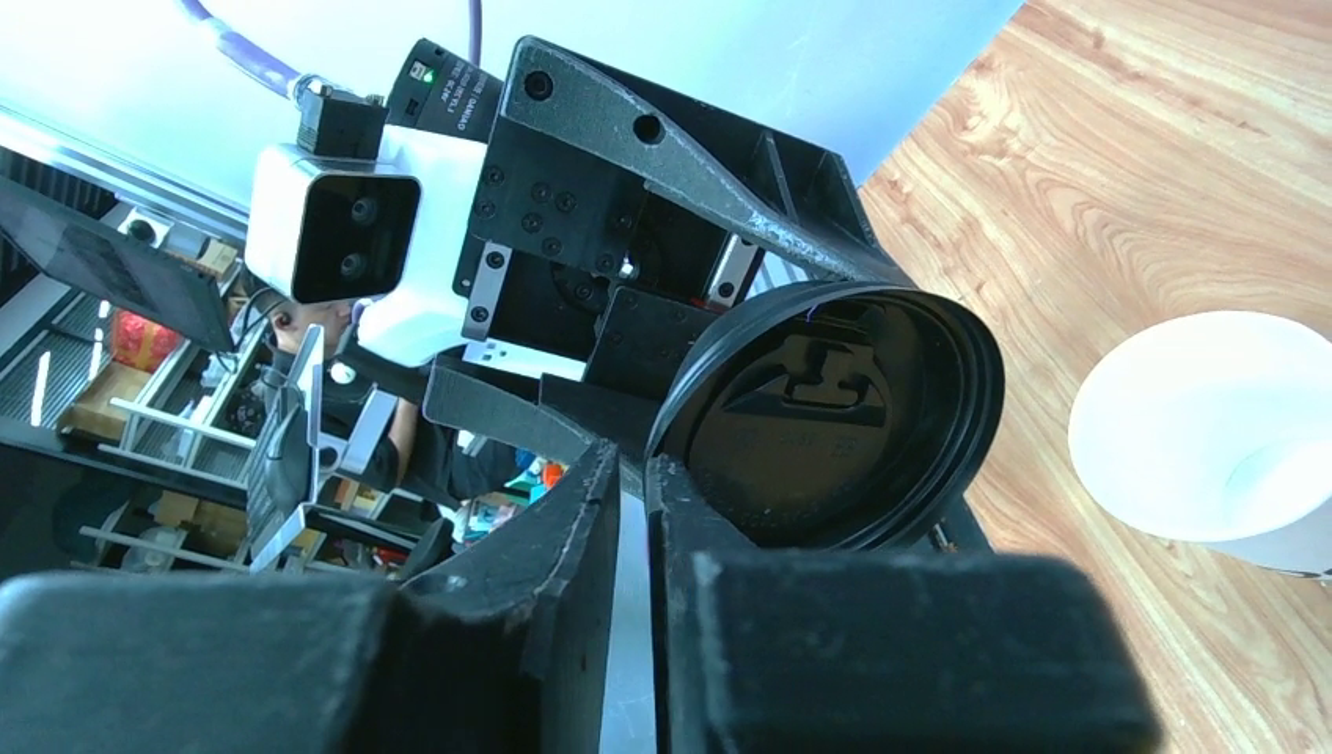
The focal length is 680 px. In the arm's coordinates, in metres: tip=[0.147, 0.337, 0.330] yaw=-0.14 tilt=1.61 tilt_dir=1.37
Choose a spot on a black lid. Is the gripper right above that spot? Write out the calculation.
Black lid: at (825, 424)
Going straight down, the gripper lands at: (831, 540)
Error right in the image ≈ 0.020 m
Error up in the image ≈ 0.016 m
Image right, in the arm's axes = (cos(yaw), sin(yaw)) = (cos(-0.14), sin(-0.14)) = (0.990, -0.140)
Image up, in the arm's axes = (-sin(yaw), cos(yaw)) = (0.140, 0.990)
Move = error right × image right + error up × image up = 0.020 × (0.990, -0.140) + 0.016 × (0.140, 0.990) = (0.022, 0.013) m
Target = tip + move = (0.147, 0.337) + (0.022, 0.013) = (0.169, 0.350) m
Distance to move = √(0.022² + 0.013²) = 0.026 m
Lined up (within 0.02 m)? 0.026 ≥ 0.02, so no
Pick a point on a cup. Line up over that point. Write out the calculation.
Cup: at (1200, 423)
Going straight down, the gripper lands at: (831, 540)
Error right in the image ≈ 0.059 m
Error up in the image ≈ 0.086 m
Image right, in the arm's axes = (cos(yaw), sin(yaw)) = (cos(-0.14), sin(-0.14)) = (0.990, -0.140)
Image up, in the arm's axes = (-sin(yaw), cos(yaw)) = (0.140, 0.990)
Move = error right × image right + error up × image up = 0.059 × (0.990, -0.140) + 0.086 × (0.140, 0.990) = (0.070, 0.077) m
Target = tip + move = (0.147, 0.337) + (0.070, 0.077) = (0.217, 0.414) m
Distance to move = √(0.070² + 0.077²) = 0.104 m
Lined up before the move (within 0.02 m)? 0.104 ≥ 0.02, so no
